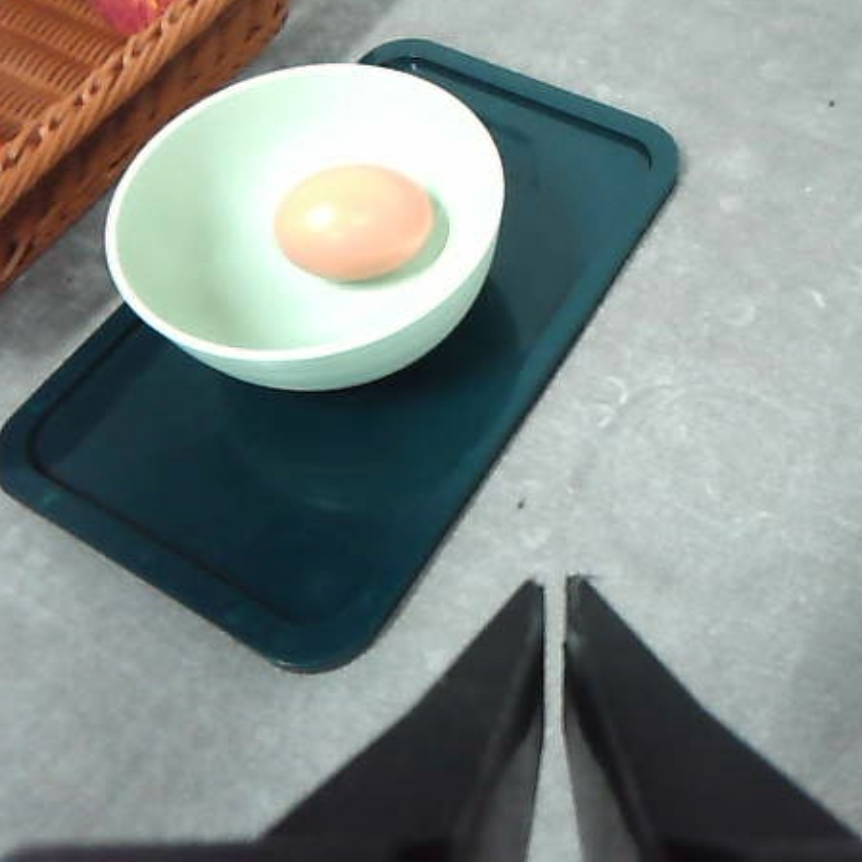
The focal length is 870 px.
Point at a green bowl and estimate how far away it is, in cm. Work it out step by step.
Pixel: (212, 308)
Edges: (115, 189), (491, 258)
Span in the image = sqrt((491 - 115)^2 + (258 - 189)^2) = 382 px
Real span: about 13.6 cm
Depth = focal length * real span / span in the image = 870 * 13.6 / 382 = 31.0 cm
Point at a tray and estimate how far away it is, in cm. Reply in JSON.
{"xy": [404, 498], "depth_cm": 30.5}
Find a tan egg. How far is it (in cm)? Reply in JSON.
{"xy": [358, 223], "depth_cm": 31.7}
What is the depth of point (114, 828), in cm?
25.8
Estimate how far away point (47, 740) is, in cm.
27.1
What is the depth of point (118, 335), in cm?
34.1
